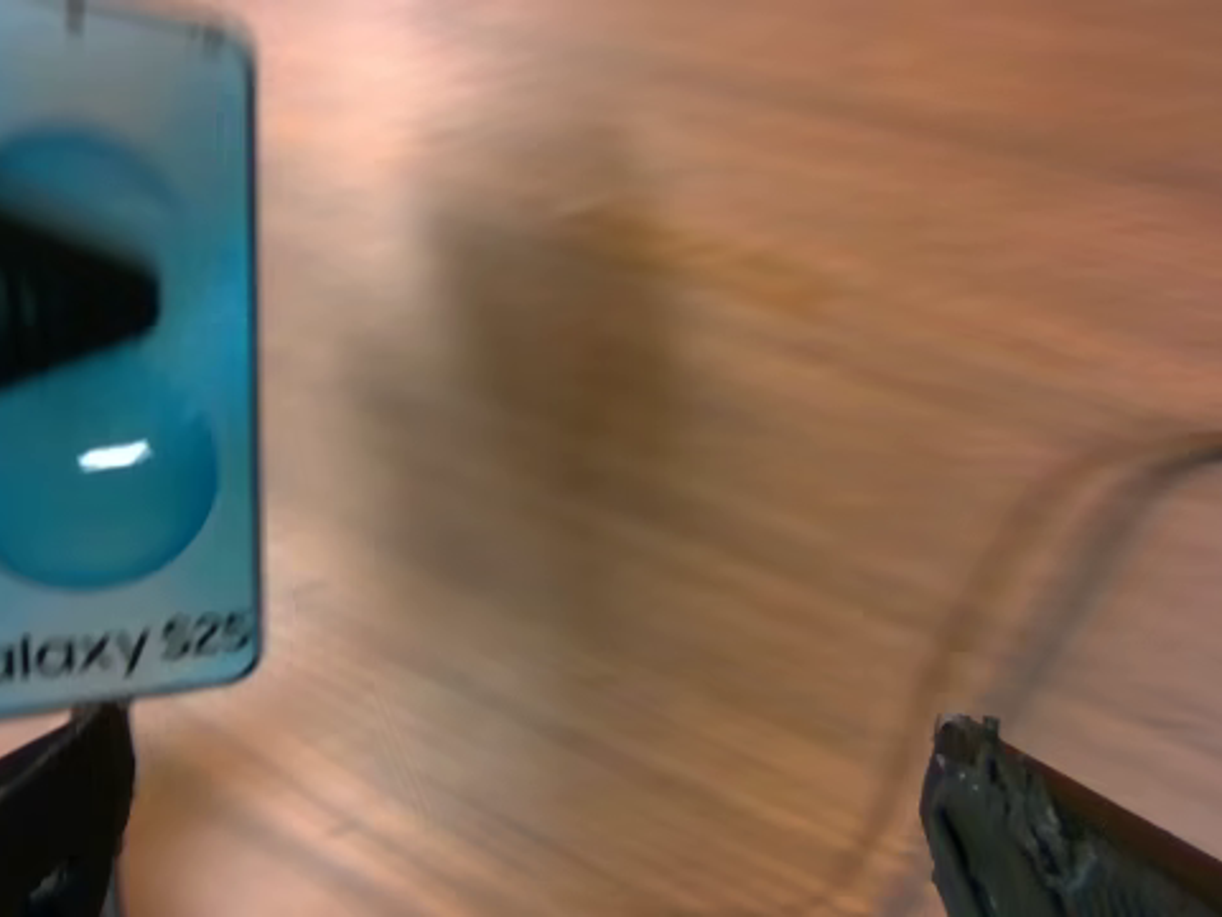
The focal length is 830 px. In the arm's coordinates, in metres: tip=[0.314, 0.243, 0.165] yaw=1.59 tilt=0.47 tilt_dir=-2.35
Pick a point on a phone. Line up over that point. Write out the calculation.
Phone: pixel (59, 105)
Spot straight below the gripper: (719, 516)
Offset right in the picture ~ -0.106 m
Offset up in the picture ~ 0.094 m
Picture right, in the arm's axes = (cos(yaw), sin(yaw)) = (cos(1.59), sin(1.59)) = (-0.019, 1.000)
Picture up, in the arm's axes = (-sin(yaw), cos(yaw)) = (-1.000, -0.019)
Move = offset right * picture right + offset up * picture up = -0.106 * (-0.019, 1.000) + 0.094 * (-1.000, -0.019) = (-0.092, -0.108) m
Goal = tip + move = (0.314, 0.243) + (-0.092, -0.108) = (0.222, 0.135) m
Length of the move = sqrt((-0.092)**2 + (-0.108)**2) = 0.142 m
Lined up before the move (within 0.02 m)? 0.142 >= 0.02, so no
